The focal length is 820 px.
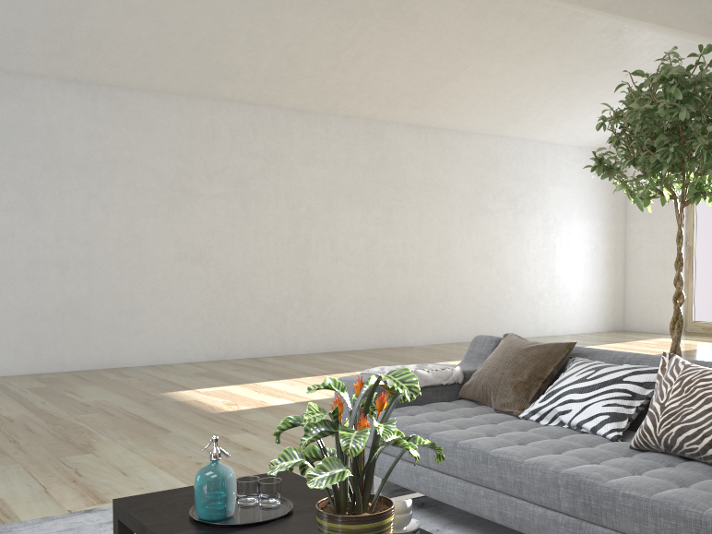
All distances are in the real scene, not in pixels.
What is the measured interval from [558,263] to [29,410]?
7768mm

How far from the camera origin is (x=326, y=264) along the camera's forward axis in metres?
9.63

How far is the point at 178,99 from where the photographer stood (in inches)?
343

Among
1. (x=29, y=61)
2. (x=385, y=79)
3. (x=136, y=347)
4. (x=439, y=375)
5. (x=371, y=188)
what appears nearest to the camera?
(x=439, y=375)

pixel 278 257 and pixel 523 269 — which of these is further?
pixel 523 269

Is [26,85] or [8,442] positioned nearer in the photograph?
[8,442]

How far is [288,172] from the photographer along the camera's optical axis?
9.37m

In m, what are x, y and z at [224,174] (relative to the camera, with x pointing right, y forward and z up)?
(-1.39, 8.97, 0.98)

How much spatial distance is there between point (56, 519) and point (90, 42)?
5.32m

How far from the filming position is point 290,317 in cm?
939

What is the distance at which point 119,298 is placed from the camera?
8395mm

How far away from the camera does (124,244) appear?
8.42m

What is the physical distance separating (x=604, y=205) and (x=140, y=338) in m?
7.17

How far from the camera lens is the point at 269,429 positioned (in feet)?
17.2

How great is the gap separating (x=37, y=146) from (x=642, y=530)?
7118 millimetres

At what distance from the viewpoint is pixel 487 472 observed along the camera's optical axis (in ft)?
9.33

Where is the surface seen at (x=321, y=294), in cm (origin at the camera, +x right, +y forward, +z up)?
(-40, 960, -32)

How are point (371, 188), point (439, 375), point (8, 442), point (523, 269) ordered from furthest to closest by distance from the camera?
point (523, 269), point (371, 188), point (8, 442), point (439, 375)

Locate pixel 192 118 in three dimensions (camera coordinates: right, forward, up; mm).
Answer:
(-1682, 8788, 1533)

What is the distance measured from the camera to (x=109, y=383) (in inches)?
289

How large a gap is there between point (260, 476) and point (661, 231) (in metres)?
10.3

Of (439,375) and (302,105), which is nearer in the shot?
(439,375)

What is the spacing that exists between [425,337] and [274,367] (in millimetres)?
2713
